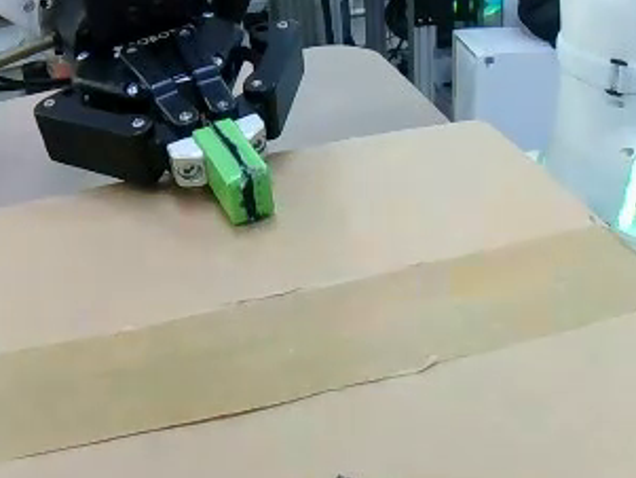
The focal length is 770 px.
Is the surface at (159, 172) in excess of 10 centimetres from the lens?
yes
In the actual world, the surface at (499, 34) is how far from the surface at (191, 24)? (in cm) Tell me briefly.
Approximately 192.0 centimetres.
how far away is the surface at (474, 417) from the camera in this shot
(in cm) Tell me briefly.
I'd say 19.3 centimetres.
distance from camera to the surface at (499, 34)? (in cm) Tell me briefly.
211.8 centimetres or so.
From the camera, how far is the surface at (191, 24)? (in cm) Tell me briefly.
35.5 centimetres, roughly.
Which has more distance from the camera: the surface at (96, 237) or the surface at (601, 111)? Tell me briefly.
It's the surface at (601, 111).
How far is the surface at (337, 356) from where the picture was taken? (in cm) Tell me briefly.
The surface at (337, 356) sits about 21.8 centimetres away.
